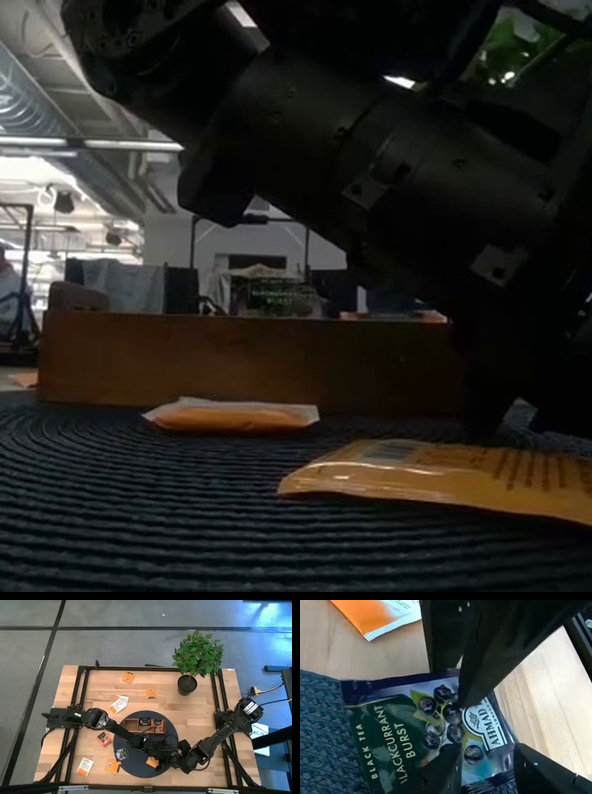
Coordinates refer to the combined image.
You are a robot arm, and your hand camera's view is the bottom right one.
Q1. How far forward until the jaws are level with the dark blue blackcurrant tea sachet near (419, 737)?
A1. 10mm from the fingertips.

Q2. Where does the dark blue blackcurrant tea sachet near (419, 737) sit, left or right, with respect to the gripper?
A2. Going by the photo, left.

